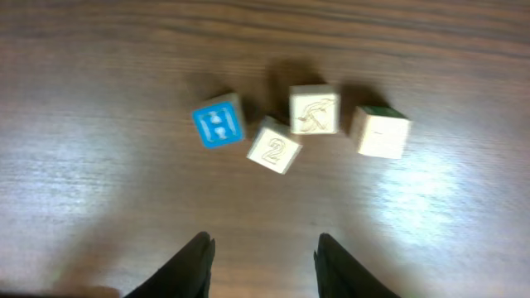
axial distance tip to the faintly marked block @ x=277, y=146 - 0.12 m
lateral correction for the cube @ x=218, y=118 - Left
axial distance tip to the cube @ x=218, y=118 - 0.11 m
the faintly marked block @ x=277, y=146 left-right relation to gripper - Right
